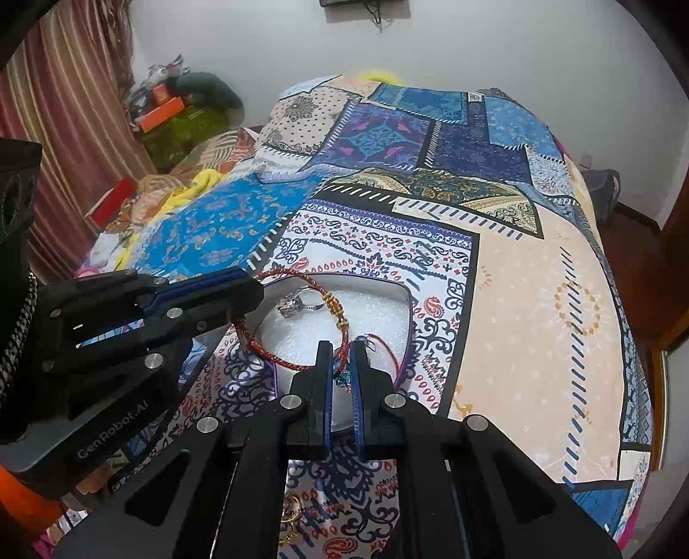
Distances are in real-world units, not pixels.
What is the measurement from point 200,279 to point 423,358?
13.9 centimetres

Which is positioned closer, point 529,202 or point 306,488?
point 306,488

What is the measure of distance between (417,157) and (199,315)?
0.427 m

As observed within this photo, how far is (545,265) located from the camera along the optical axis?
18.9 centimetres

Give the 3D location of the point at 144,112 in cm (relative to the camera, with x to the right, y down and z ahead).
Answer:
(-123.6, -111.2, 110.1)

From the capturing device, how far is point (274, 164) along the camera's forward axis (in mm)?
462

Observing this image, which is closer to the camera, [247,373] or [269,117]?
[247,373]

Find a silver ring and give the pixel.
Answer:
[297, 303]

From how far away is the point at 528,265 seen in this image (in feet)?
0.628

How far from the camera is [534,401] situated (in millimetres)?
125

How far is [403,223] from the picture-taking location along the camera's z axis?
0.769ft

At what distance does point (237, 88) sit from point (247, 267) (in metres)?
1.735

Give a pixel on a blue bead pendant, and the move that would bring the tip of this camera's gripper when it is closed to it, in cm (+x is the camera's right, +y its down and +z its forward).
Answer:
[342,379], offset (0.3, 1.2, 0.1)

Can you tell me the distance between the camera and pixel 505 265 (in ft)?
0.636

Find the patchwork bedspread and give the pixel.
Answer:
(517, 301)

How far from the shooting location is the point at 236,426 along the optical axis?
0.070 meters

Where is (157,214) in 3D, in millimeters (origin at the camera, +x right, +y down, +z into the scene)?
(-439, -172, 535)

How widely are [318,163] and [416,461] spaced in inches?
18.11

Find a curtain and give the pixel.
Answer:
(65,108)

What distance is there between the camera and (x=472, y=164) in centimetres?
40.3

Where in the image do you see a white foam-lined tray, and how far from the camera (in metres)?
[379, 308], 0.156 metres

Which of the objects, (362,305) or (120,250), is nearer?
(362,305)
